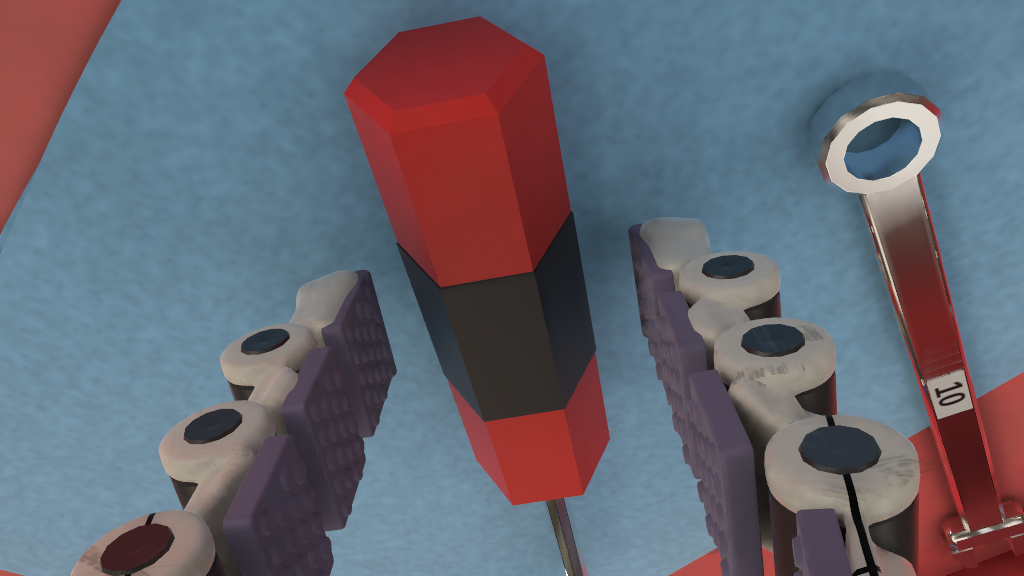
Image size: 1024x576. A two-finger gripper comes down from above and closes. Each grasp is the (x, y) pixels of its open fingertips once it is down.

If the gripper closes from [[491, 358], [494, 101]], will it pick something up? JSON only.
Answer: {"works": false, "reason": "too_narrow"}

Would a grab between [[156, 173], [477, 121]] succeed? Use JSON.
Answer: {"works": false, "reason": "finger_hits_object"}

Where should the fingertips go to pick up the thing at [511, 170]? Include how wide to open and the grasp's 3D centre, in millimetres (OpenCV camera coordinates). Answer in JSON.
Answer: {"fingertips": [[361, 295], [642, 246]], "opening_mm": 54, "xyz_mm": [-2, -3, 165]}

